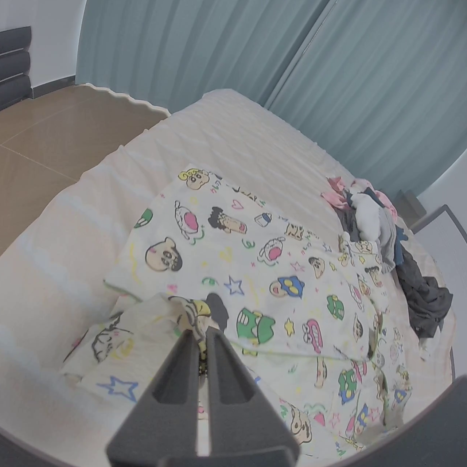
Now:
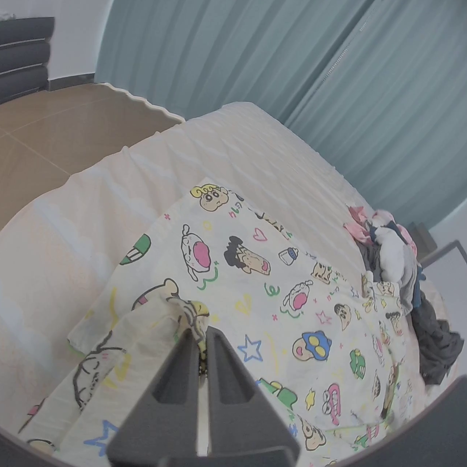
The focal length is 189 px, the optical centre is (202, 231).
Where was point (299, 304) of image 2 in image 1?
[274, 256]
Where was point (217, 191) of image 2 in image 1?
[199, 174]
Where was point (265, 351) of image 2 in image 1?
[245, 288]
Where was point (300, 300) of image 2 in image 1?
[275, 252]
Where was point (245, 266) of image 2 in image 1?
[226, 227]
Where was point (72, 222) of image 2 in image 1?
[93, 206]
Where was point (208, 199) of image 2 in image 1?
[193, 180]
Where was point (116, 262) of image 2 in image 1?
[131, 227]
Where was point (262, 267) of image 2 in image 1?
[240, 227]
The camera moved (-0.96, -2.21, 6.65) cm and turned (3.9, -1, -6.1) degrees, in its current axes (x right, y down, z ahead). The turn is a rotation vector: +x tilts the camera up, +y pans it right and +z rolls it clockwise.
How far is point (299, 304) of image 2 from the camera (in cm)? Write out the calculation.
Match in image 1: (274, 256)
Lens distortion: too large to triangulate
Depth by eye ≈ 20.9 cm
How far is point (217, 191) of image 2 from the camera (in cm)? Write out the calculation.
Match in image 1: (199, 174)
Lens distortion: small
Corrected for the turn = (199, 174) rotated by (-3.9, 1, 6.1) degrees = (208, 188)
Parallax in x = 208 − 217 = -9 px, too small to triangulate
Depth by eye ≈ 25.1 cm
